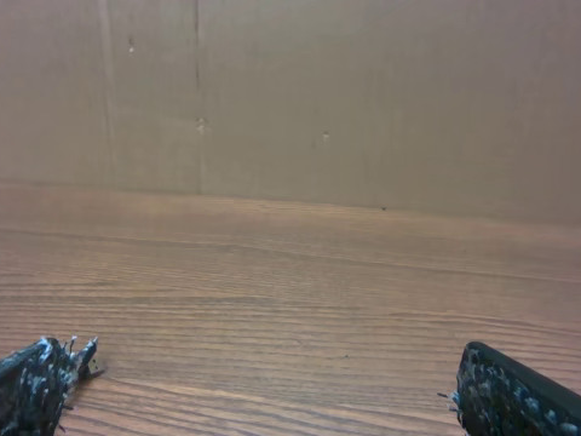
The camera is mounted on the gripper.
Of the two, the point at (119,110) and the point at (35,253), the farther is the point at (119,110).
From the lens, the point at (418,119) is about 57.9 cm away.
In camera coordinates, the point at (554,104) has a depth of 56.2 cm.
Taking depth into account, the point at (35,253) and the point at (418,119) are 54.0 cm apart.
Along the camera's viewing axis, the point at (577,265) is 51.2 cm out.
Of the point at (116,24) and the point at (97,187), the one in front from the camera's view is the point at (116,24).
